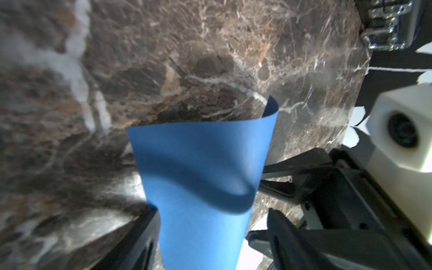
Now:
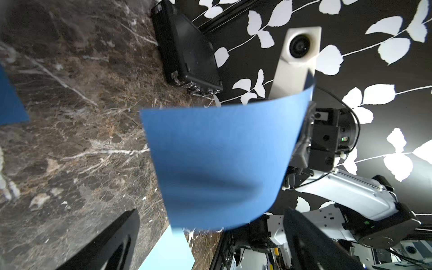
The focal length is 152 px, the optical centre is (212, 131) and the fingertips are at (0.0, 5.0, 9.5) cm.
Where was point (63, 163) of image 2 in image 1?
[187, 88]
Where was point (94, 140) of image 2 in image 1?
[239, 58]
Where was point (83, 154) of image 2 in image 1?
[217, 81]
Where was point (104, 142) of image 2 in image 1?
[250, 70]
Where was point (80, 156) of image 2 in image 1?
[213, 83]
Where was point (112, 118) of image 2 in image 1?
[274, 25]
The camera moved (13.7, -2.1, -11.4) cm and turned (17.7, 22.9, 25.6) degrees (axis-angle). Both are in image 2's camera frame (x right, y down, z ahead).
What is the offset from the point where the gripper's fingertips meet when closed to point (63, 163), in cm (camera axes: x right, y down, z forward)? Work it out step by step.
Match in image 1: (187, 88)
Lens distortion: small
With the camera's turn undone = (187, 88) rotated by (-17.7, -22.9, -25.6) degrees = (111, 164)
Disparity in x = 111 − 63 = 48 px
Pixels from centre = 111 − 212 = -101 px
Depth = (focal length × move right − pixels from centre × move ahead) ÷ disparity = (152 × 13.7 − (-101) × (-11.4)) ÷ 48 = (2082.4 − 1151.4) ÷ 48 = 931 ÷ 48 = 19.4 cm
Right of the camera = (x − centre x) × depth ÷ focal length = (63 − 212) × 19.4 ÷ 152 = -19.0 cm
Down from the camera = (y − centre y) × depth ÷ focal length = (163 − 131) × 19.4 ÷ 152 = 4.1 cm
From the fingertips = (right, down, depth) − fingertips = (-19.0, 4.1, 19.4) − (0.0, 5.0, 9.5) = (-19.0, -0.9, 9.9) cm
Is that point where the fingertips would close? no
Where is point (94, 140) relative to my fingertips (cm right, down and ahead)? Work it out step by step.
Match in image 1: (239, 58)
Lens distortion: small
With the camera's turn undone = (239, 58) rotated by (-17.7, -22.9, -25.6) degrees = (156, 116)
Disparity in x = 156 − 94 = 62 px
Pixels from centre = 156 − 212 = -56 px
Depth = (focal length × move right − pixels from centre × move ahead) ÷ disparity = (152 × 13.7 − (-56) × (-11.4)) ÷ 62 = (2082.4 − 638.4) ÷ 62 = 1444 ÷ 62 = 23.3 cm
Right of the camera = (x − centre x) × depth ÷ focal length = (94 − 212) × 23.3 ÷ 152 = -18.1 cm
Down from the camera = (y − centre y) × depth ÷ focal length = (140 − 131) × 23.3 ÷ 152 = 1.4 cm
From the fingertips = (right, down, depth) − fingertips = (-18.1, 1.4, 23.3) − (0.0, 5.0, 9.5) = (-18.1, -3.6, 13.8) cm
Is that point where the fingertips would close? no
